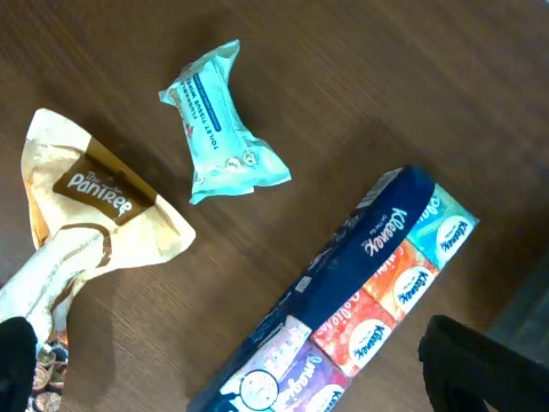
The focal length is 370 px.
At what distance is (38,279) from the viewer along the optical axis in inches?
9.69

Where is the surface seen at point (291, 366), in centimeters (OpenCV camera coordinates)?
(1.1, 11.2, 26.0)

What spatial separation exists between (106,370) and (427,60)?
411mm

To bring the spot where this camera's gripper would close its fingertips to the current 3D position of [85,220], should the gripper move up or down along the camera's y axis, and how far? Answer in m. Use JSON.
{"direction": "up", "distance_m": 0.024}

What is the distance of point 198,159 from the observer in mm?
282

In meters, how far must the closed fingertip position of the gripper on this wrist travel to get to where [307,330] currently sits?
0.183

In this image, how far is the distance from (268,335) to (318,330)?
37mm

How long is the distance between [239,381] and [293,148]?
199mm

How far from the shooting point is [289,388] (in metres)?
0.258

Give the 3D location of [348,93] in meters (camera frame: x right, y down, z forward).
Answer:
(0.069, -0.107, 0.360)

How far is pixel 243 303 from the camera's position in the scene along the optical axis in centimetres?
31.8

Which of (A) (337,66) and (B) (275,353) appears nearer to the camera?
(B) (275,353)

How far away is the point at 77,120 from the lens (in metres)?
0.302

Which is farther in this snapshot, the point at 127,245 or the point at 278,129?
the point at 278,129

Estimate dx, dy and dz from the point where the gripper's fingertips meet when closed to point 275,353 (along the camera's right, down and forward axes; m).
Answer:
(0.009, 0.069, 0.166)

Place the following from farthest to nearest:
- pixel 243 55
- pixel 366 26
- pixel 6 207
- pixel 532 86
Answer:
pixel 532 86 → pixel 366 26 → pixel 243 55 → pixel 6 207

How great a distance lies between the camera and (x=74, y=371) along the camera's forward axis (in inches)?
11.14

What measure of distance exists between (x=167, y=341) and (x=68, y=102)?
0.718 ft

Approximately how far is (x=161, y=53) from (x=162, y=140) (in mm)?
80

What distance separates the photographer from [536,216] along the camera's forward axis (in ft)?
1.283

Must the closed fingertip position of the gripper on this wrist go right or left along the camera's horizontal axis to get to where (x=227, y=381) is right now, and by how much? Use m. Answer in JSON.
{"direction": "left", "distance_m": 0.025}

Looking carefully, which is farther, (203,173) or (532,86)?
(532,86)

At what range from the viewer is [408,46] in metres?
0.379

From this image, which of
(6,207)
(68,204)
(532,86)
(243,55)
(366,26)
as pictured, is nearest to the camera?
(68,204)

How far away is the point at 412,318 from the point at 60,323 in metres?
0.299

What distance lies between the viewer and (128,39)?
0.318 meters

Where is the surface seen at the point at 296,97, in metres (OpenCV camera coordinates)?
(0.020, -0.100, 0.348)
